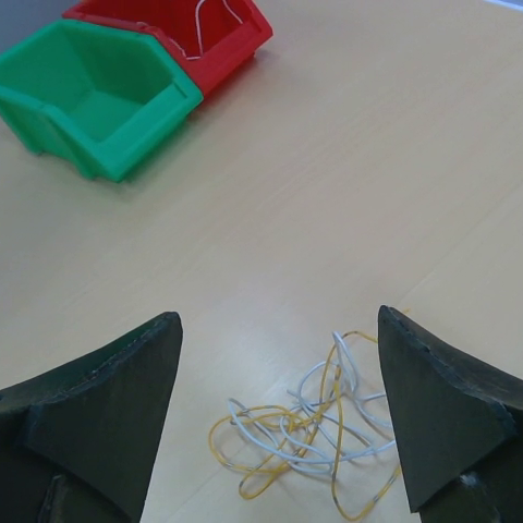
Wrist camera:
Prompt: How far forward must the end effector still travel before its fingertips come level with the small green bin located at 90,95? I need it in centimeters. Leave out the unit.
Response: 37.4

Prompt: can u tell if the small green bin located at 90,95 is left or right of gripper
Response: left

Prompt: Is the red bin located at 239,29 further left than the gripper is?
Response: Yes

Prompt: Along the approach direction, how far is the red bin located at 239,29 past the fingertips? I need it in centimeters. Leave out the unit.
Response: 38.7

